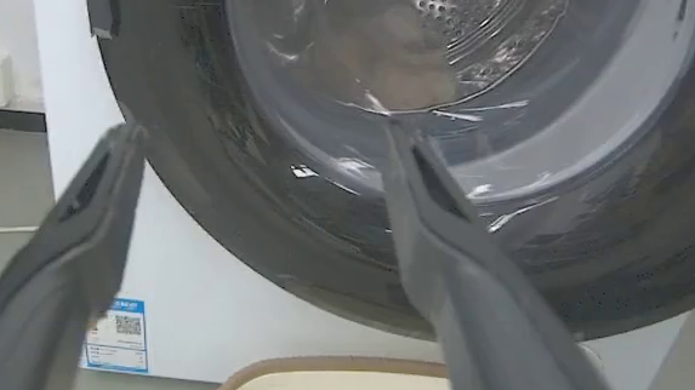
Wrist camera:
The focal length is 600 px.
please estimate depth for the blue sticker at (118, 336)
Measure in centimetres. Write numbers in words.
Sixty-three centimetres.
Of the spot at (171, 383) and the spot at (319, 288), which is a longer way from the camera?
The spot at (171, 383).
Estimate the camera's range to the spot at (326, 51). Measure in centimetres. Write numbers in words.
Fifty centimetres.
